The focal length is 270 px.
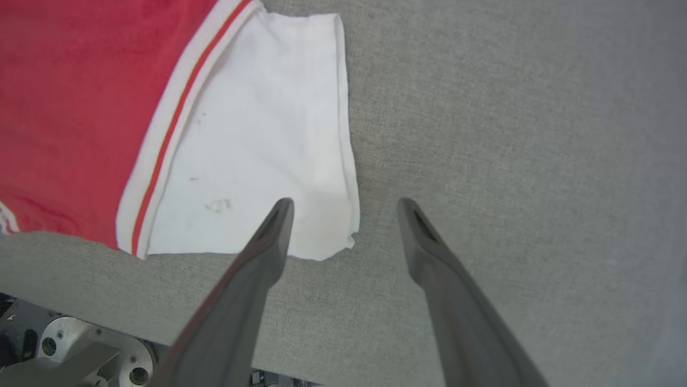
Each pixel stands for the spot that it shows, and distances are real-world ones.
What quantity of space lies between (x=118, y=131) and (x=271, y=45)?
0.334ft

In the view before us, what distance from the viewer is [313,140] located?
146 mm

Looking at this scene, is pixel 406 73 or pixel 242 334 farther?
pixel 406 73

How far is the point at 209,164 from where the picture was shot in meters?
0.147

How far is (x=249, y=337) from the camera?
2.61 inches

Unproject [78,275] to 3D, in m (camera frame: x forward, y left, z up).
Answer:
(0.161, 0.170, -0.053)

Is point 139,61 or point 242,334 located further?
point 139,61

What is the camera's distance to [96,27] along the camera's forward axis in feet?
0.467

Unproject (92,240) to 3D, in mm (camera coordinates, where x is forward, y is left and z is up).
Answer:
(155, 153, -29)

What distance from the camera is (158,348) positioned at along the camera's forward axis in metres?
0.170

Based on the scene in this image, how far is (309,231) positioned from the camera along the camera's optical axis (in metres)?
0.154

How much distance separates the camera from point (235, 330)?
6.2 centimetres

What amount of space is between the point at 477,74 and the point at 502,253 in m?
0.111

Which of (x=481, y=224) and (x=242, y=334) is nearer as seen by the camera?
(x=242, y=334)

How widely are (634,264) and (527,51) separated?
0.162 meters

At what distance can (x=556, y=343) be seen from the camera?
0.557 ft

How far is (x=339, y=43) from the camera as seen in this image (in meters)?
0.146

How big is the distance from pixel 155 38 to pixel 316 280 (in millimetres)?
167

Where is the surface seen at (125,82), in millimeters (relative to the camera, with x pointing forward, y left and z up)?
(145, 124, 63)

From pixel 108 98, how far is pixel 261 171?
0.099 m

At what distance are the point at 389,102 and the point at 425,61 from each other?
33 millimetres
